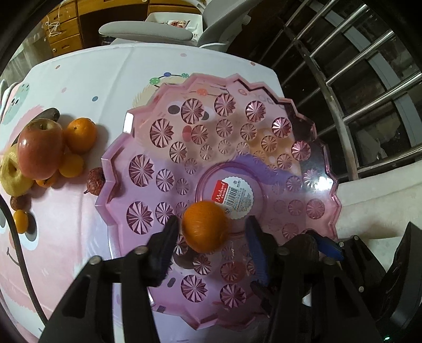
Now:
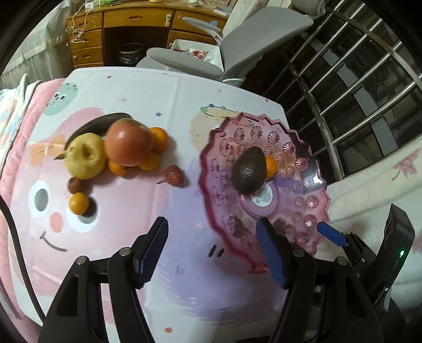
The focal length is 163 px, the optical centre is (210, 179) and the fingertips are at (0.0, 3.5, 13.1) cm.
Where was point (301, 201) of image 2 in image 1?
[298, 207]
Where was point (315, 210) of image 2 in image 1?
[318, 222]
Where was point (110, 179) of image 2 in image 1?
[42, 192]
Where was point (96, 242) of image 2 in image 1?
[42, 261]
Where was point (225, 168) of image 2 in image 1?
[167, 166]
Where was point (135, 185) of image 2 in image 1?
[64, 196]
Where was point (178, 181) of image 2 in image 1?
[97, 192]
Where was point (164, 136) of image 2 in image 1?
[87, 129]
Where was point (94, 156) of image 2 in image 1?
[19, 171]
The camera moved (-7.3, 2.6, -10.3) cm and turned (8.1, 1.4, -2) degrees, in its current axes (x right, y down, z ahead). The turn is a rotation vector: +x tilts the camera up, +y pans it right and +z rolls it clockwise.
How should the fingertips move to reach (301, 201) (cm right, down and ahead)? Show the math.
Match in image 1: (298, 207)
Lens distortion: large, but it has little effect on this depth
With the camera's turn undone = (298, 207) rotated by (-8.1, -1.4, 2) degrees = (295, 234)
Disparity in y = 234 - 201 = 33 px
Pixels from centre = 234 - 179 = 55 px
Depth = (focal length × move down - pixels from centre × move ahead) / disparity = (163 × 2.6 - 55 × (-10.3)) / 33 = (423.8 - (-566.5)) / 33 = 990.3 / 33 = 30.0 cm
Right of the camera ≈ 19.1 cm
Down from the camera ≈ 4.6 cm
Offset = (right, down, depth) - fingertips = (19.1, 4.6, 30.0) - (0.0, 3.5, 13.1) = (19.1, 1.1, 16.9) cm
Between the fingers? no
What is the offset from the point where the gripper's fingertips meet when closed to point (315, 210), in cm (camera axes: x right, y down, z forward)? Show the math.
Match in image 1: (318, 222)
Lens distortion: large, but it has little effect on this depth
With the camera's turn undone = (318, 222) rotated by (-8.1, -1.4, 2) degrees = (316, 251)
Disparity in y = 251 - 210 = 41 px
Pixels from centre = 251 - 179 = 72 px
Depth = (focal length × move down - pixels from centre × move ahead) / disparity = (163 × 2.6 - 72 × (-10.3)) / 41 = (423.8 - (-741.6)) / 41 = 1165.4 / 41 = 28.4 cm
Right of the camera ≈ 21.9 cm
Down from the camera ≈ 6.6 cm
Offset = (right, down, depth) - fingertips = (21.9, 6.6, 28.4) - (0.0, 3.5, 13.1) = (21.9, 3.1, 15.3) cm
Between the fingers? no
